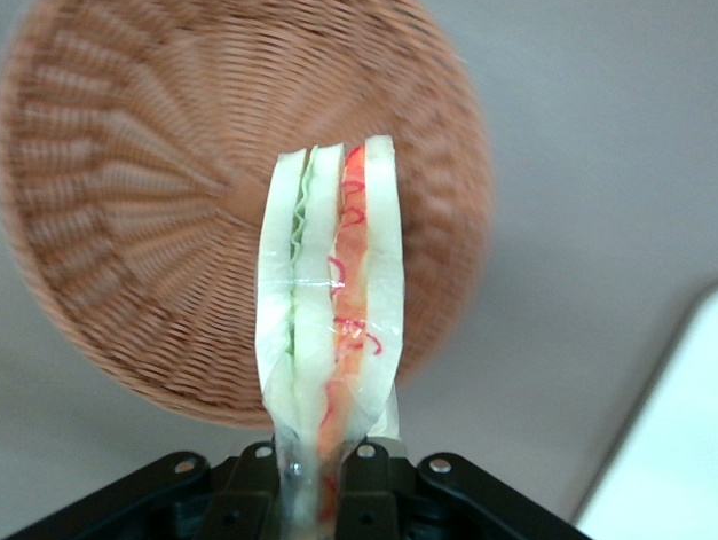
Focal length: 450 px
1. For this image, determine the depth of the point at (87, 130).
Approximately 28.8cm.
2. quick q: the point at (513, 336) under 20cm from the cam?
No.
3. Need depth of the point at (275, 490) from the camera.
Approximately 10.1cm.
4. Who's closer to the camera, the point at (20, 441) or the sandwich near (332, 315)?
The sandwich near (332, 315).
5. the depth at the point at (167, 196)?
Approximately 30.3cm.
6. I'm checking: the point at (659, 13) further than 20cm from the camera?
Yes.
